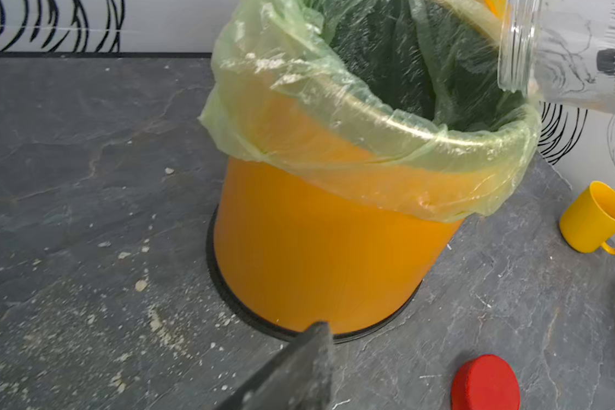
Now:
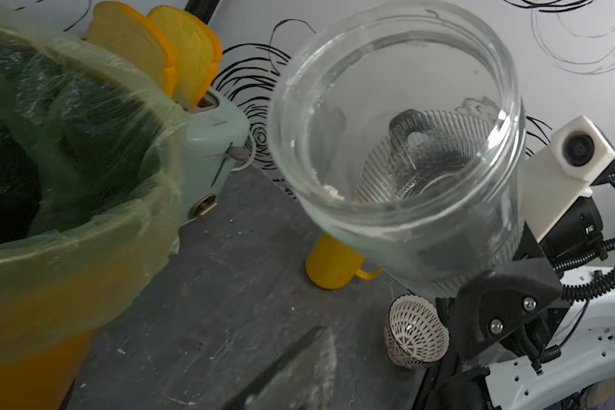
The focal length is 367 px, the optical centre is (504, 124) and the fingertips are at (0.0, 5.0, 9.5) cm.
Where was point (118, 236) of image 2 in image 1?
[515, 146]
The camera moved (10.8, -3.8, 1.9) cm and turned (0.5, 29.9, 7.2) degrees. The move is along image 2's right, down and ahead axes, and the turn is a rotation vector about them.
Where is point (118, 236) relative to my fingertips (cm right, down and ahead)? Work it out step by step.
Same point in image 1: (515, 146)
Lens distortion: small
With the camera's turn undone = (515, 146) rotated by (-0.5, -29.9, -7.2) degrees = (311, 164)
Shift in x = 311 − 118 = 193 px
Pixels from centre = 311 − 504 = -193 px
Depth = (focal length × move right − pixels from centre × move ahead) ÷ shift = (367 × 10.8 − (-193) × 1.9) ÷ 193 = (3963.6 − (-366.7)) ÷ 193 = 4330.3 ÷ 193 = 22.4 cm
Right of the camera ≈ -23.7 cm
Down from the camera ≈ 6.4 cm
From the fingertips = (right, down, depth) − fingertips = (-23.7, 6.4, 22.4) − (0.0, 5.0, 9.5) = (-23.7, 1.4, 12.9) cm
If I closed now, would that point be between the fingertips? no
